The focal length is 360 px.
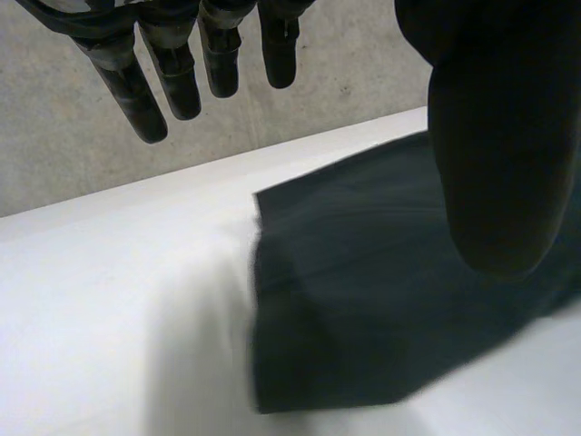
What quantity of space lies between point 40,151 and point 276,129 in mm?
407

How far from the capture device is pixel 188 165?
663mm

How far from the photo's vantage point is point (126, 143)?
0.621 metres

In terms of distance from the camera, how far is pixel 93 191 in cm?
62.7

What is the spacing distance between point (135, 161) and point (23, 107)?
179mm

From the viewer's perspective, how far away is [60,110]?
22.55 inches

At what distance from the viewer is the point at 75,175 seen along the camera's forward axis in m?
0.610

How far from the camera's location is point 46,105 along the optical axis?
0.565 m

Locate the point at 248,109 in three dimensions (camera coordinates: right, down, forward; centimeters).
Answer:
(-8.1, -21.0, 67.1)

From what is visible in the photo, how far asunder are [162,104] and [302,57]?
27.4cm

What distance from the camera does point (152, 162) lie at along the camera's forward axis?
644 millimetres

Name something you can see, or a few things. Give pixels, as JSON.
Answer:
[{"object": "cloth", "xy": [363, 301]}]

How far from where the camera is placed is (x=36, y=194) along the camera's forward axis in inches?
23.65

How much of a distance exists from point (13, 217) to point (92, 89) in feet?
0.838

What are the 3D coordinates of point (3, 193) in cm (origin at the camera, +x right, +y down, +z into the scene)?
(-47.7, -4.6, 58.5)
